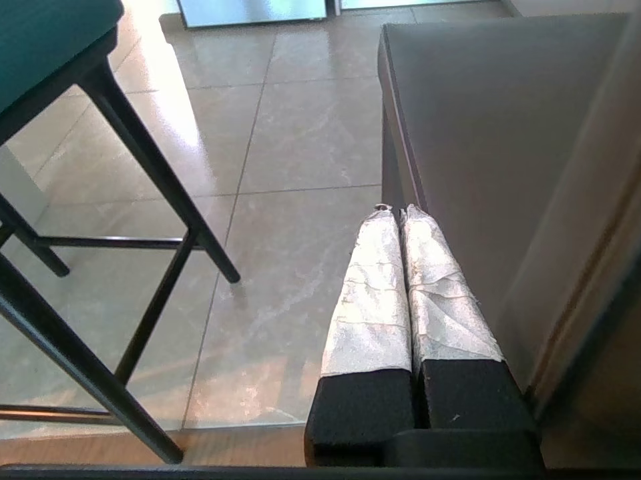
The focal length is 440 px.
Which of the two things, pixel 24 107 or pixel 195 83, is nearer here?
pixel 24 107

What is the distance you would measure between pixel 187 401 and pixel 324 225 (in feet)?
1.571

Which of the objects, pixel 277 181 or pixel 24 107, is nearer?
pixel 24 107

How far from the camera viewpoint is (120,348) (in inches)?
34.02

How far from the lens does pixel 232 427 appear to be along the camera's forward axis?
732mm

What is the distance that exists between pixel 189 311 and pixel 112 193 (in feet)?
1.625

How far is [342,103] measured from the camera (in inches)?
55.85

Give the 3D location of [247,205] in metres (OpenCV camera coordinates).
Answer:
(-0.179, -0.089, 1.118)

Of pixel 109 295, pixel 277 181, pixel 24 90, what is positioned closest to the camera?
pixel 24 90

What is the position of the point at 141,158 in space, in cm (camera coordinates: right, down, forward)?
(-25.9, -12.0, 66.2)

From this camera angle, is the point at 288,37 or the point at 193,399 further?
the point at 288,37

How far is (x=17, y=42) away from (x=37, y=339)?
0.298 metres

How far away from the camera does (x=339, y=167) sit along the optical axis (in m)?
1.187

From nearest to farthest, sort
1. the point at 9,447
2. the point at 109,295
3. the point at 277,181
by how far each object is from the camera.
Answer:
the point at 9,447 → the point at 109,295 → the point at 277,181

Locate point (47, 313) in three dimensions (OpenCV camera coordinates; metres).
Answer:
(-0.293, 0.080, 0.493)

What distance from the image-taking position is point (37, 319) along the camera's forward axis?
0.482 m

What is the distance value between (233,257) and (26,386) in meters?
0.443

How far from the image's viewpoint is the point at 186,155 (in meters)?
1.294

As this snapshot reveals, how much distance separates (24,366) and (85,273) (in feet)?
0.746

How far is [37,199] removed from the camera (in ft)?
3.844

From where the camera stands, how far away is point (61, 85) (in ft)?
1.522

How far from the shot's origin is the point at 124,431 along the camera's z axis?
2.467 ft

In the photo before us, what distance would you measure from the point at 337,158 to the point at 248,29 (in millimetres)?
1039
